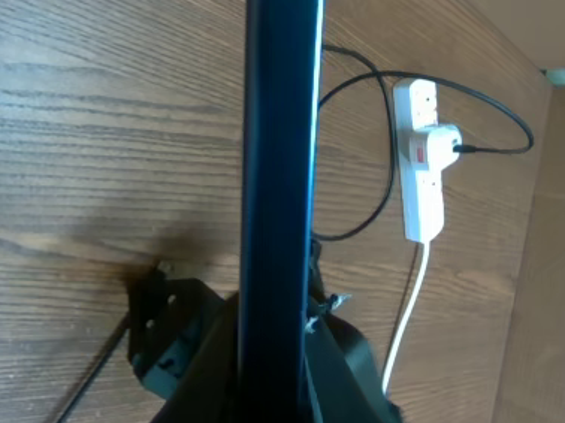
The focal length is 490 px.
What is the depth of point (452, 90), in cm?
67.3
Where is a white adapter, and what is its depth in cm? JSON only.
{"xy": [429, 139], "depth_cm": 54.6}
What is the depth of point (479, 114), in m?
0.73
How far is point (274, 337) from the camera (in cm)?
7.1
